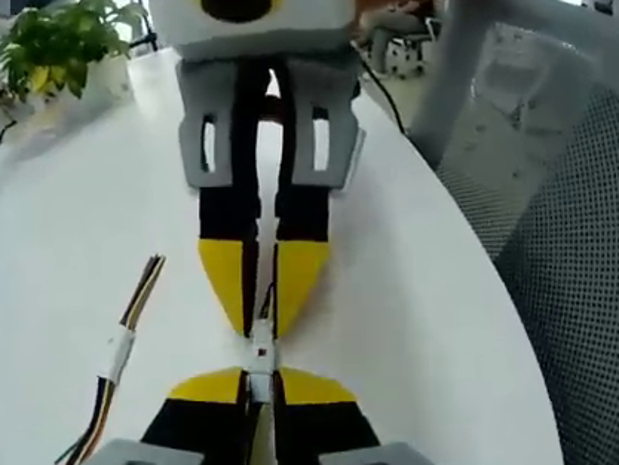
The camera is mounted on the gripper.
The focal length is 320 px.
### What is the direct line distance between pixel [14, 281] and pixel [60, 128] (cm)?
Around 51.9 cm

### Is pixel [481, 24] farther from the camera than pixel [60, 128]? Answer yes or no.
No

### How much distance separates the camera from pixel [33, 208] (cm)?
Around 28.4 cm

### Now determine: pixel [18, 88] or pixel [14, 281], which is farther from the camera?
Pixel [18, 88]

